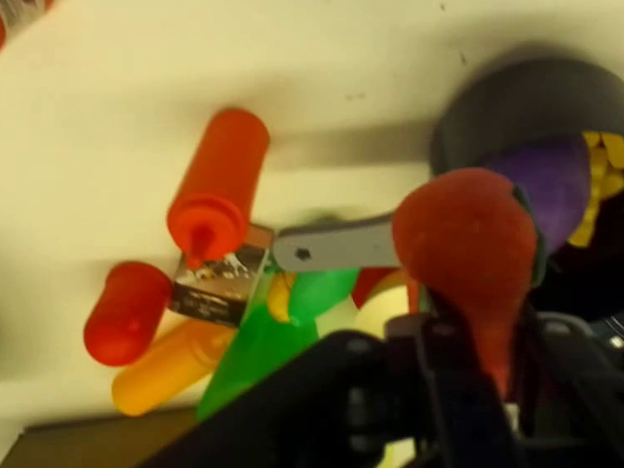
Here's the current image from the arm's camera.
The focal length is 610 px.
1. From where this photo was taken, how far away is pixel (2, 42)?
10 inches
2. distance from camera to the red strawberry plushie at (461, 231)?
6 inches
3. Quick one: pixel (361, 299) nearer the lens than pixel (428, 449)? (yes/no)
no
